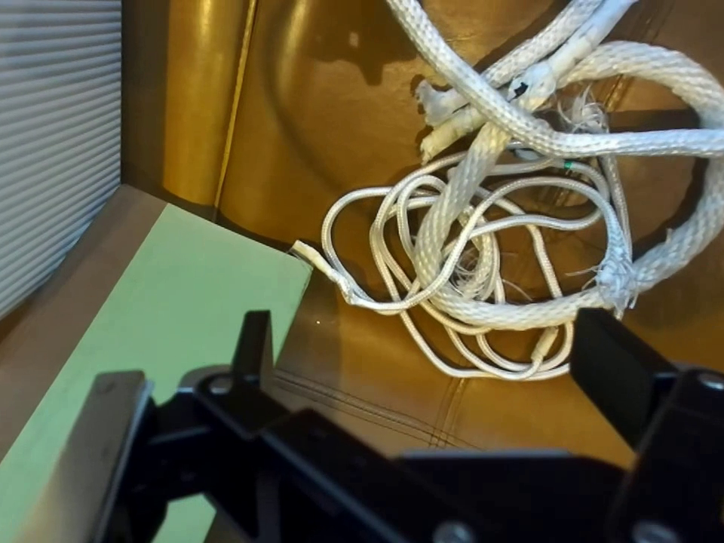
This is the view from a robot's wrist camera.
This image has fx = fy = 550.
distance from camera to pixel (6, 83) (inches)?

10 inches, roughly.

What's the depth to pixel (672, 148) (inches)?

It's roughly 13 inches from the lens.

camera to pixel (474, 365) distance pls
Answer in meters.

Depth: 0.42 meters.

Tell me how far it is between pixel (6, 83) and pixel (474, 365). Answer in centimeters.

Approximately 34 centimeters.

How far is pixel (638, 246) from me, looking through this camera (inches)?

About 14 inches from the camera.

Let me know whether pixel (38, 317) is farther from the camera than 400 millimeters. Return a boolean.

false

